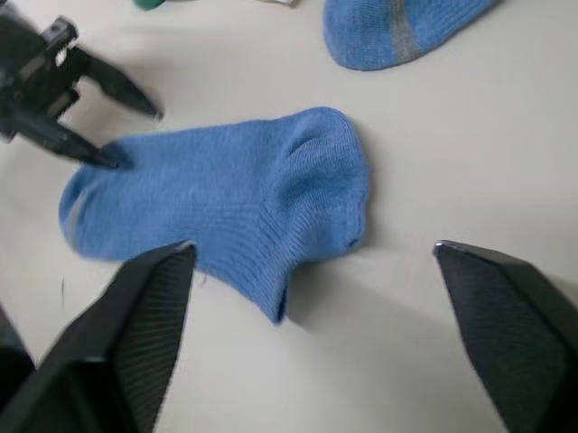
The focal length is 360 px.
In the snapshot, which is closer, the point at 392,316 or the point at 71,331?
the point at 71,331

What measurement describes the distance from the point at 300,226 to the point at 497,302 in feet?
0.267

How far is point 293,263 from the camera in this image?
0.138 m

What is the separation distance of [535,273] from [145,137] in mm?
215

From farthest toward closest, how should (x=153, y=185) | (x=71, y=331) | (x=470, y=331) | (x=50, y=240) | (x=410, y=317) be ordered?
(x=50, y=240)
(x=153, y=185)
(x=410, y=317)
(x=470, y=331)
(x=71, y=331)

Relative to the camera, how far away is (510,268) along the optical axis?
0.241ft

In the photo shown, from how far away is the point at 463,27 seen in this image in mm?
152

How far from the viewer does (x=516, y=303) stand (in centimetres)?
6.8

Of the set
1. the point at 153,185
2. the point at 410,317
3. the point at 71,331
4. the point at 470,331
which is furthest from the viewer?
the point at 153,185

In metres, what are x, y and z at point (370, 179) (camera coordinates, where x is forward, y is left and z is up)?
(0.148, -0.034, 0.016)

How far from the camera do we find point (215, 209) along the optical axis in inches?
6.88

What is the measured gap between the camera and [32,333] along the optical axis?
0.224 m

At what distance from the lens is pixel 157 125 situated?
0.232m

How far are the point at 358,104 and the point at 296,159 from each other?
0.042m

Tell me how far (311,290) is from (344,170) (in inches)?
2.00

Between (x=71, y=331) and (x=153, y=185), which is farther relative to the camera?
(x=153, y=185)

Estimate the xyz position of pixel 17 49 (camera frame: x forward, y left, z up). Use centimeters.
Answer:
(21.1, 16.3, 10.1)

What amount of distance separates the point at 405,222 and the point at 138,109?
0.193 metres

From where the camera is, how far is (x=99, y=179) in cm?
23.0

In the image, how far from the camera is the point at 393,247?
0.134 meters

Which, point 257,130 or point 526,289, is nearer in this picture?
point 526,289

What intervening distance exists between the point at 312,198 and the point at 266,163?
3.4 centimetres

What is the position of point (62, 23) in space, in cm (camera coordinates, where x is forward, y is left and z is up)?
(22.9, 14.8, 12.7)
